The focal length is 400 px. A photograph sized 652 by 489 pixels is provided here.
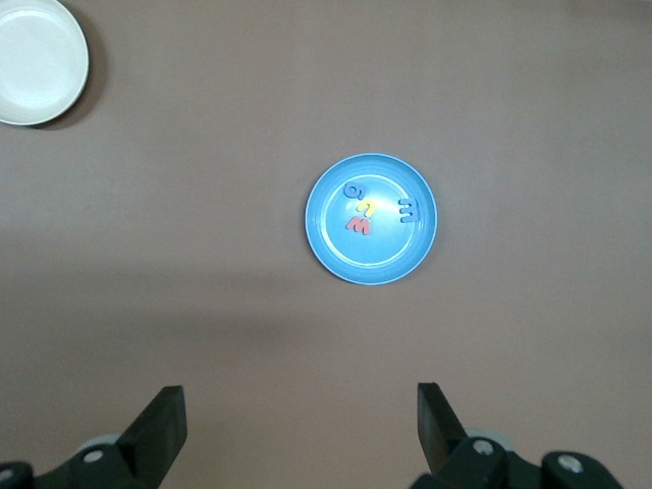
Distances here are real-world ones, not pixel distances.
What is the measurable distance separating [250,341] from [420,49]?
526 mm

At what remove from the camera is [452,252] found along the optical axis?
0.62 meters

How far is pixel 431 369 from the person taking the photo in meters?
0.62

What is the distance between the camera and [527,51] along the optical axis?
1.971 ft

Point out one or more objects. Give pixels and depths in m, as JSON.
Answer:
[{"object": "blue plate", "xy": [335, 245], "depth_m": 0.607}]

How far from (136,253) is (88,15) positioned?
371mm

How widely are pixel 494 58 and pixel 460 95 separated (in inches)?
3.00

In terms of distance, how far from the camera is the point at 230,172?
0.61 m

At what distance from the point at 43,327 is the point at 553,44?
0.91 meters

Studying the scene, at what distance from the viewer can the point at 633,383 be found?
0.62 metres

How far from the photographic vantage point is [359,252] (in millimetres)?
608

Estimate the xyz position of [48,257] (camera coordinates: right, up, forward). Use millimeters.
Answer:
(-442, -18, 617)

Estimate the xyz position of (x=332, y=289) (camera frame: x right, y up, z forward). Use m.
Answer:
(0.007, -0.068, 0.619)

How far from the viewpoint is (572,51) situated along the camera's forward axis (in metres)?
0.60

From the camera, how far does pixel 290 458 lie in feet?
2.07
